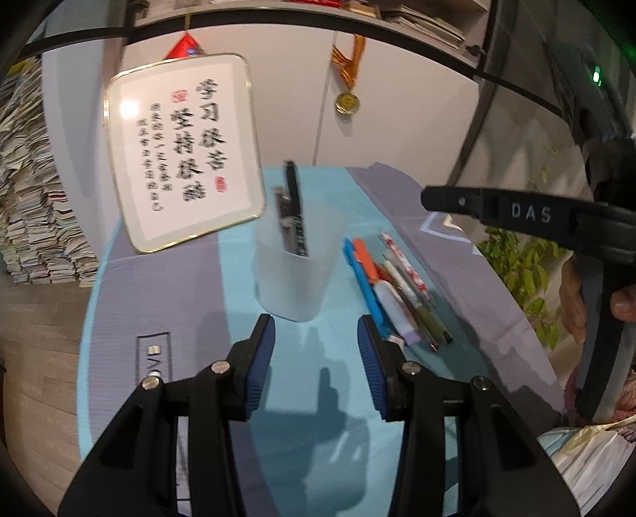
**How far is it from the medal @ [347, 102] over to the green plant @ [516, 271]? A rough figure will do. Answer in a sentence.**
My estimate is 657 mm.

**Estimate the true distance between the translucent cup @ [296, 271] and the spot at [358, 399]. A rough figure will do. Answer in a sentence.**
They're about 125 mm apart.

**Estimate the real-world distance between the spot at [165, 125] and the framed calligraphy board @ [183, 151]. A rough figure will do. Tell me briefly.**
About 43 mm.

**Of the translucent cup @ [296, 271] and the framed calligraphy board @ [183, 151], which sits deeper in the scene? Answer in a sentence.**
The framed calligraphy board lies farther out.

